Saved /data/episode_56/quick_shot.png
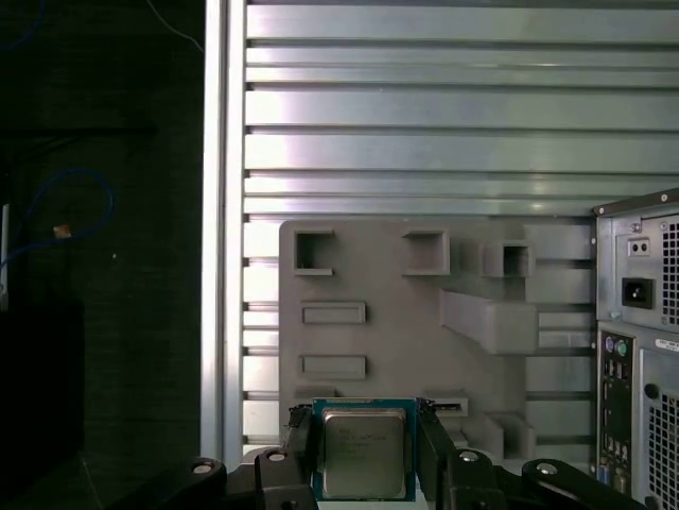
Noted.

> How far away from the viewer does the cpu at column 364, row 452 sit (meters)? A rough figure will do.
0.14 metres
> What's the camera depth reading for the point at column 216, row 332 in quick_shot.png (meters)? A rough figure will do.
0.38 metres
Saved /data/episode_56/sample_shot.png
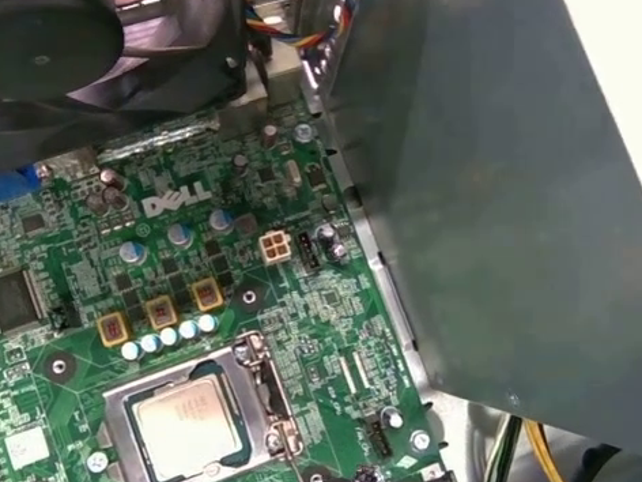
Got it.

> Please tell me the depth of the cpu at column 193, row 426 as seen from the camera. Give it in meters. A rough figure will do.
0.20 metres
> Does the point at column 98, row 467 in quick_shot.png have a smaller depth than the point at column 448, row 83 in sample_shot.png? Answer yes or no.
no
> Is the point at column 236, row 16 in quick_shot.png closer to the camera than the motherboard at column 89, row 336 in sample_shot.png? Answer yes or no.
no
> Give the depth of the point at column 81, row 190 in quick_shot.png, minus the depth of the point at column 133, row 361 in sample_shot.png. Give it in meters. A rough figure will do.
1.04 metres
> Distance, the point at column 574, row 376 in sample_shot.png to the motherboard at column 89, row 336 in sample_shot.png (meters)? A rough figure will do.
0.17 metres
